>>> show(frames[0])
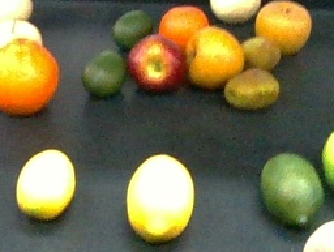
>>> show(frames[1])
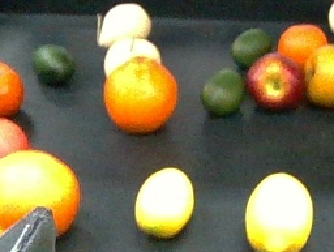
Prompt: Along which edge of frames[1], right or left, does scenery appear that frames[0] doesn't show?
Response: left

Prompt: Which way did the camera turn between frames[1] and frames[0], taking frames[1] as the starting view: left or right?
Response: right

